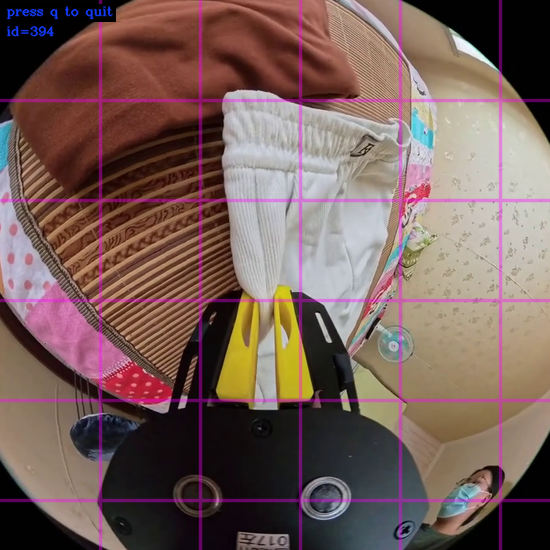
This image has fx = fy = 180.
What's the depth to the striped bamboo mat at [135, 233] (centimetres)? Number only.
10.0
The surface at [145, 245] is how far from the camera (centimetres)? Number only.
10.9
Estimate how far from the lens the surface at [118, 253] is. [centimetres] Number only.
9.6
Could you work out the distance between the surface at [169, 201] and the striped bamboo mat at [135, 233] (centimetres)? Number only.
3.3
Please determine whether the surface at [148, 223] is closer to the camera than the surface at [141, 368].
Yes.
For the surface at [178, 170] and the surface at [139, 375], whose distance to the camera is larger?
surface at [139, 375]
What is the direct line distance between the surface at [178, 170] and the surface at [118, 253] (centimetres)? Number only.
7.1
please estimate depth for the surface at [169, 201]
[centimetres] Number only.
10.7
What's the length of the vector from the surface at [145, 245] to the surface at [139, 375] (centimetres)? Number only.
14.5
